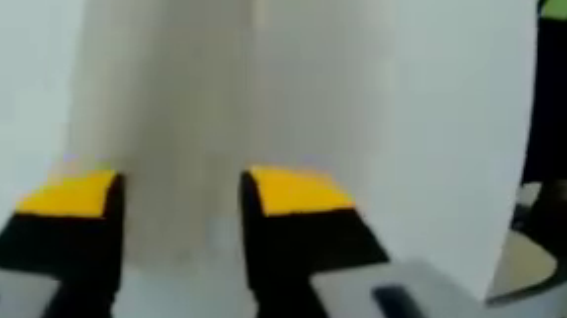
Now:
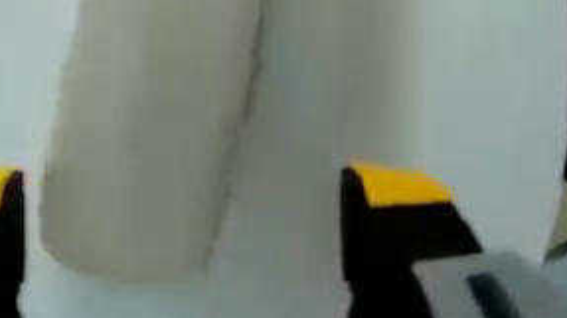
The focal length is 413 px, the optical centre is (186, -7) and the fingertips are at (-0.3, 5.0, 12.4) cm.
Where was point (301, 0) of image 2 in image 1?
[271, 7]
